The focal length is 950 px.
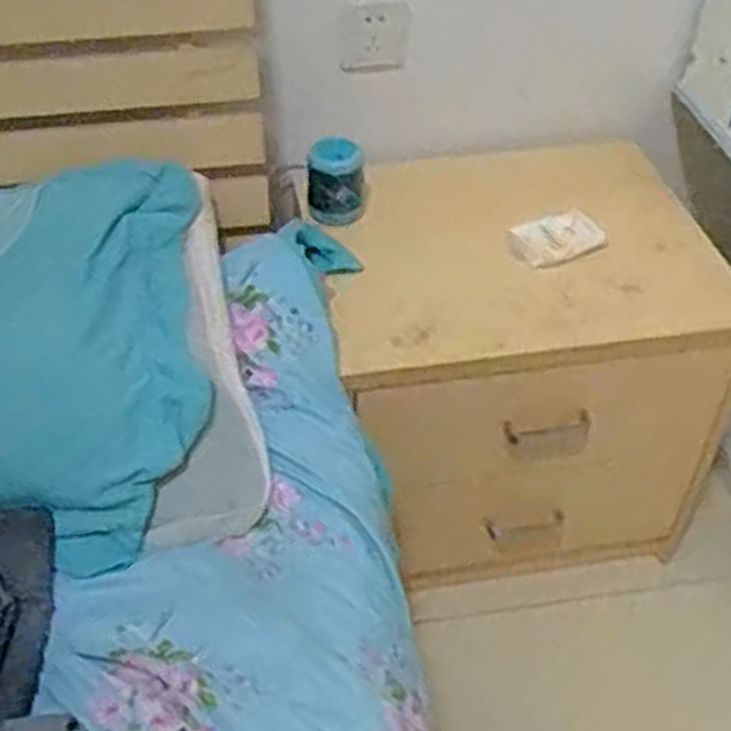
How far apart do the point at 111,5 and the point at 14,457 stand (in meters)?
0.504

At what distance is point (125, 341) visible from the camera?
2.878 feet

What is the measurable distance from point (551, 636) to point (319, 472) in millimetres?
735

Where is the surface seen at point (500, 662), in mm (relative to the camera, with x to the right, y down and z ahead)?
(209, 461, 1501)

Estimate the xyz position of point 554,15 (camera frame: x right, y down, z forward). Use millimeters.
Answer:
(245, -454, 1218)

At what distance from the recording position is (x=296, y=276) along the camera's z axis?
1.045 metres

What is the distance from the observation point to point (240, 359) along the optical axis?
3.100 feet

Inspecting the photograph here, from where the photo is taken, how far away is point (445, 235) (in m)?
1.148

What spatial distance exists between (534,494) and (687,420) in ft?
0.670

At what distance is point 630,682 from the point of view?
151.5 cm

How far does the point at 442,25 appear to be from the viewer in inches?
47.15

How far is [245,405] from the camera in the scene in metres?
0.912

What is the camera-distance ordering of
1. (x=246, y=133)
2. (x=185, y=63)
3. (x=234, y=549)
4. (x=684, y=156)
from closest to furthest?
(x=234, y=549)
(x=185, y=63)
(x=246, y=133)
(x=684, y=156)

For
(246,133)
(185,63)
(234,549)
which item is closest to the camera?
(234,549)

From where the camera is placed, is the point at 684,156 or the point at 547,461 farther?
the point at 684,156

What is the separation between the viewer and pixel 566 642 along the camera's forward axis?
1.505 m

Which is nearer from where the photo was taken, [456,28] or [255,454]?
[255,454]

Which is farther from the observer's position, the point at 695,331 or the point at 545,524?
the point at 545,524

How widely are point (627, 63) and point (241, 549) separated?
2.720 feet

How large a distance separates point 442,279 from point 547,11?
398 mm

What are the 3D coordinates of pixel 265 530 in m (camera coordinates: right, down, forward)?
(-0.090, 0.148, 0.857)

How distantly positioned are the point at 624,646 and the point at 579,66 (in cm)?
89.0

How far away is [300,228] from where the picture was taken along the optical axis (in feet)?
3.550
